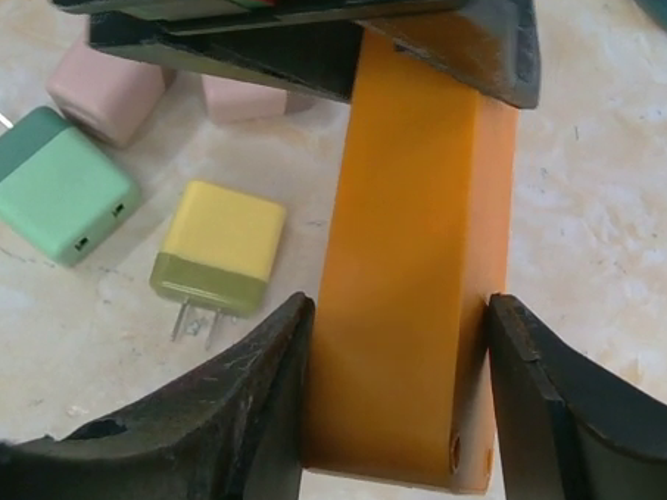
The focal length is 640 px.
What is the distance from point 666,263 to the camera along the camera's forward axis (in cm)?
30.8

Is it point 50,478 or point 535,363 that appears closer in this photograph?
point 50,478

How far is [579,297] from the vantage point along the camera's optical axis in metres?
0.296

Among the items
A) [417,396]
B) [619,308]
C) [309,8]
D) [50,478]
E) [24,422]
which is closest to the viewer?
[50,478]

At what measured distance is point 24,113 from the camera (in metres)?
0.272

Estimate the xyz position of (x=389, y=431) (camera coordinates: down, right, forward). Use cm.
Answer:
(3.4, 1.1, 12.2)

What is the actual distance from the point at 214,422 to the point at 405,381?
0.052 m

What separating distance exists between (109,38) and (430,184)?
6.8cm

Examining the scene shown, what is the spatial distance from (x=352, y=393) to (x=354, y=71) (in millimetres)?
78

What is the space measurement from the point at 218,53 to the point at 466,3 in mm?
62

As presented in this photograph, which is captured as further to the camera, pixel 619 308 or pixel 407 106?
pixel 619 308

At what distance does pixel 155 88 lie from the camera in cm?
26.3

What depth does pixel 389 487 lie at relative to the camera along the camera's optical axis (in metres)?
0.266

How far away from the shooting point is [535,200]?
30.2cm

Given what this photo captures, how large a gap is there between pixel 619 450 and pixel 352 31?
122 millimetres

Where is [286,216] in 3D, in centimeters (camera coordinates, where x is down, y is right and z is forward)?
(-1.3, -1.8, 25.8)

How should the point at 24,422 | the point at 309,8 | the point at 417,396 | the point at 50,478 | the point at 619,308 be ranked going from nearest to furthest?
the point at 50,478, the point at 309,8, the point at 417,396, the point at 24,422, the point at 619,308

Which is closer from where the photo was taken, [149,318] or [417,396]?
[417,396]

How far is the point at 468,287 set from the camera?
12.6 centimetres

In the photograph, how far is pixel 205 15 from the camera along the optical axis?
10.1 cm

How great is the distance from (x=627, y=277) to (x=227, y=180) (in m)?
0.198

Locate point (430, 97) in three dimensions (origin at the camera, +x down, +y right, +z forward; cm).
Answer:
(-3.3, 2.1, 13.5)

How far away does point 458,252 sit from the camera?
0.406 feet
